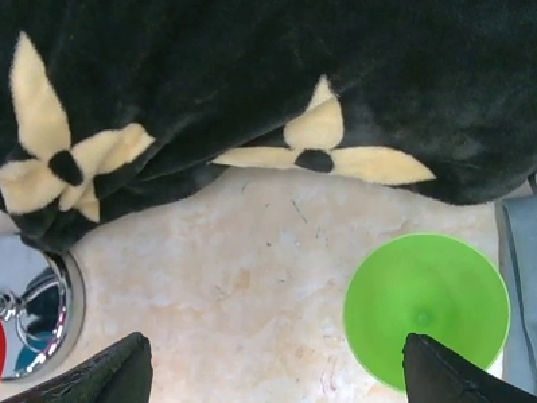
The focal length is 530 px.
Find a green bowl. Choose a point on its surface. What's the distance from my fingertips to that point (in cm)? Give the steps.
Where the fingertips would meet: at (280, 343), depth ≈ 14.9 cm
Green bowl: at (425, 283), depth ≈ 27.4 cm
Ahead = object depth - fingertip depth = 27.4 - 14.9 = 12.5 cm
Right of the fingertips ≈ 7.2 cm
Down from the fingertips ≈ -1.4 cm
Distance = sqrt(ahead^2 + right^2 + down^2) = sqrt(12.5^2 + 7.2^2 + (-1.4)^2) = 14.5 cm
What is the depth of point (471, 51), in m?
0.291
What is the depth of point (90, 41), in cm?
33.1
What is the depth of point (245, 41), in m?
0.309
